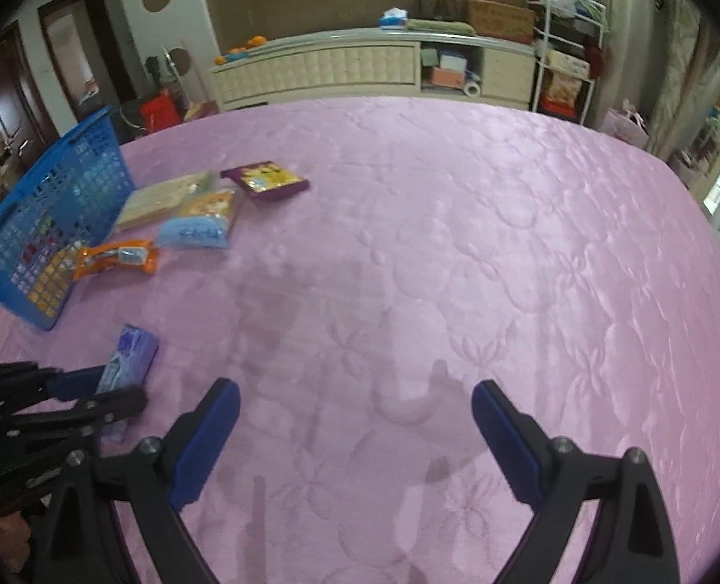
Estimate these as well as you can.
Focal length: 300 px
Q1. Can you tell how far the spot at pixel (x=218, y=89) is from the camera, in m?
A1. About 1.262 m.

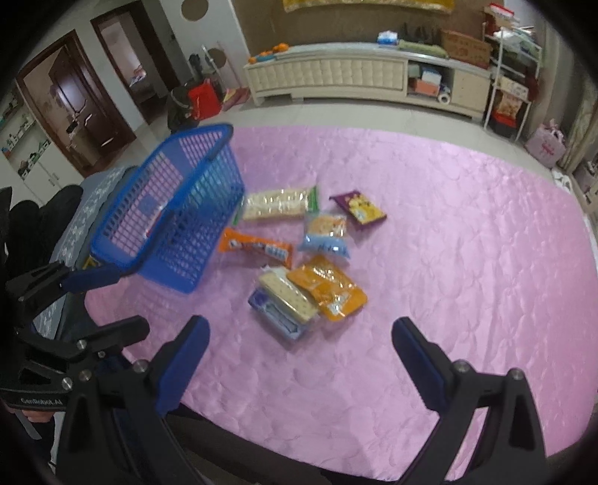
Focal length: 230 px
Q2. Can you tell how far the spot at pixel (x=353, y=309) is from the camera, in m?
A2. About 0.243 m.

